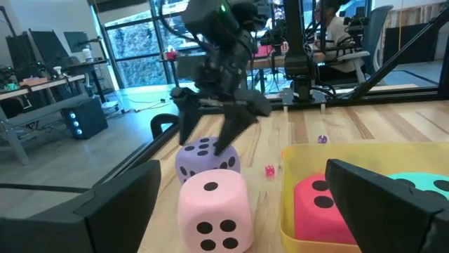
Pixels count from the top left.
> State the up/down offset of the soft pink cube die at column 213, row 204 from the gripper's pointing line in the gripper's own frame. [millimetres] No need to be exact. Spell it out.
Down by one hundred seven millimetres.
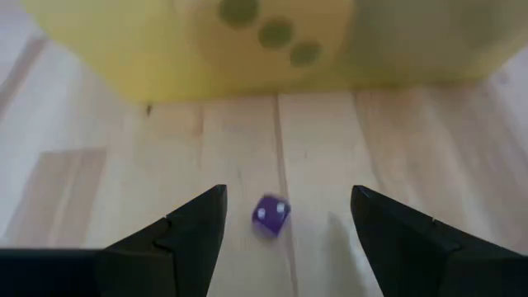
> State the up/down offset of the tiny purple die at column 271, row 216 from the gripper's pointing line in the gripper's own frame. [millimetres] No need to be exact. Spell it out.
Down by nine millimetres.
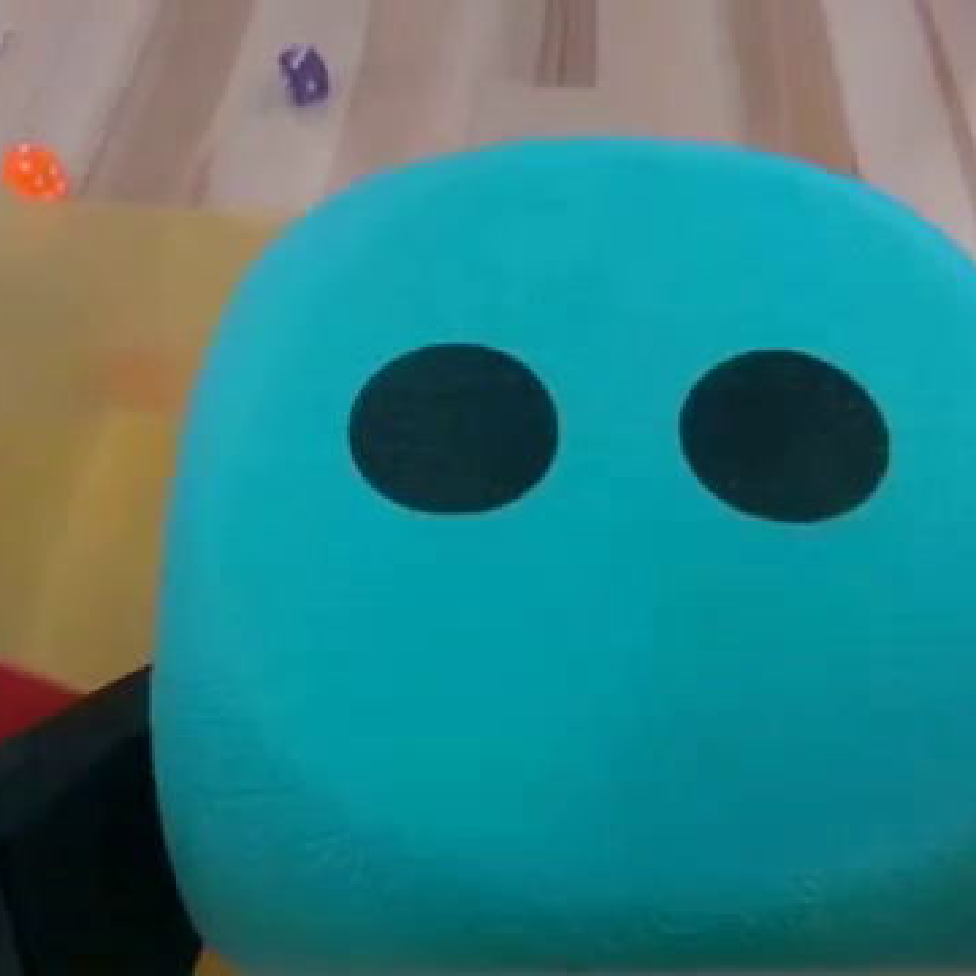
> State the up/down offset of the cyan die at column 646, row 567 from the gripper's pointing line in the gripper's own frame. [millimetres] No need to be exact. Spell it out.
Up by twenty-five millimetres.
